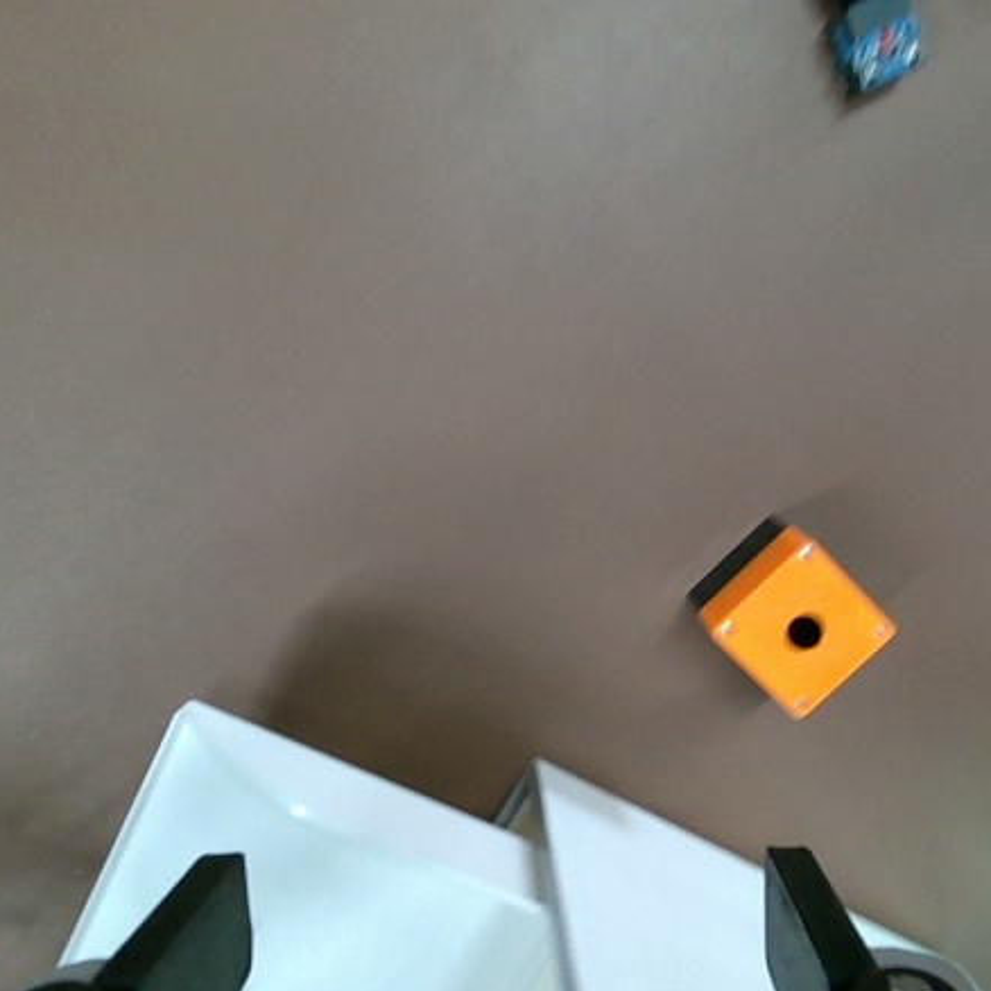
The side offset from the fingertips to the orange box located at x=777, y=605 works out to 12.9 cm right.
